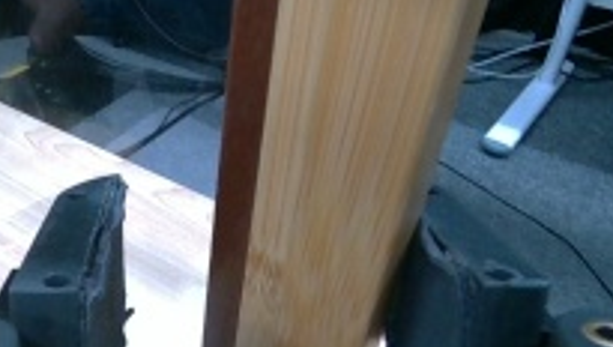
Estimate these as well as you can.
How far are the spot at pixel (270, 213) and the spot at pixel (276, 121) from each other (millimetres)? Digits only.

11

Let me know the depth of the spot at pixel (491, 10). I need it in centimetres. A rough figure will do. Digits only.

203

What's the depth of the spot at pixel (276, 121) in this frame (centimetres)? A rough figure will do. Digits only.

7

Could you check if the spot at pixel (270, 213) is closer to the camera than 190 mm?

yes

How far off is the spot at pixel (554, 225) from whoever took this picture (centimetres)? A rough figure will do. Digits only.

143

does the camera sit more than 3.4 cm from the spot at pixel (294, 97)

yes

